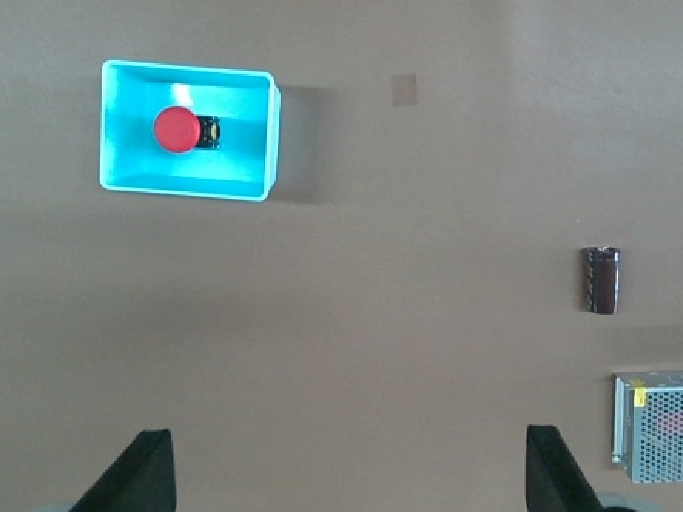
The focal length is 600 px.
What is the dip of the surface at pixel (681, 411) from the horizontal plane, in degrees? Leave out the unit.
2

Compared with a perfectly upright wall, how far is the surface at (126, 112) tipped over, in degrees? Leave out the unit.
7

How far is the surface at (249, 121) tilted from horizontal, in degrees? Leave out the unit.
1

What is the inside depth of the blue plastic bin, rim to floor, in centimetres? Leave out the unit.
6.7

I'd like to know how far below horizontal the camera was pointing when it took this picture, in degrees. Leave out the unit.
77

